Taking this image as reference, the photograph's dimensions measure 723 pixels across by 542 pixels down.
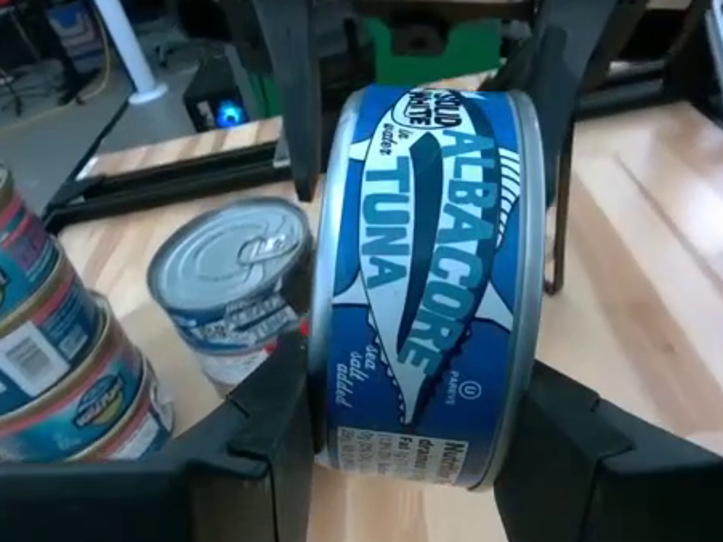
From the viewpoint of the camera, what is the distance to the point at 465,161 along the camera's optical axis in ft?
0.259

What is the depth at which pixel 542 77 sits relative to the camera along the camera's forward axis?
145 millimetres

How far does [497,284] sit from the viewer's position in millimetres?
75

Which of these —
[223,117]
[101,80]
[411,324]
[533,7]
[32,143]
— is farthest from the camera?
[101,80]

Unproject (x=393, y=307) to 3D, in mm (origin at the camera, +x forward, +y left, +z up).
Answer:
(76, -5, -5)

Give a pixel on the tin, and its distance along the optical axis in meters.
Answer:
(424,281), 0.076 meters

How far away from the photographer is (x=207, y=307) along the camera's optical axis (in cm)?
22.4

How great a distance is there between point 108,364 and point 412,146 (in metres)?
0.212

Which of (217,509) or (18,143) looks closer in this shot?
(217,509)

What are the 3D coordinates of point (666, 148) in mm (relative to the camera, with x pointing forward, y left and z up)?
(490, -284, 115)

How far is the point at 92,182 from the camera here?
2.131 ft

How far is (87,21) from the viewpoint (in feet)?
12.082

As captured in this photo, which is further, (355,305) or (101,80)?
(101,80)

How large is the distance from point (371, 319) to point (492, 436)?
0.088 ft

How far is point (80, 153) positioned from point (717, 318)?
335.1cm

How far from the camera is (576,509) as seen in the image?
0.064 metres

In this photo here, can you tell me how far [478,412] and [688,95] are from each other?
0.594m

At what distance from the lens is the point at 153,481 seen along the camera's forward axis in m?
0.035
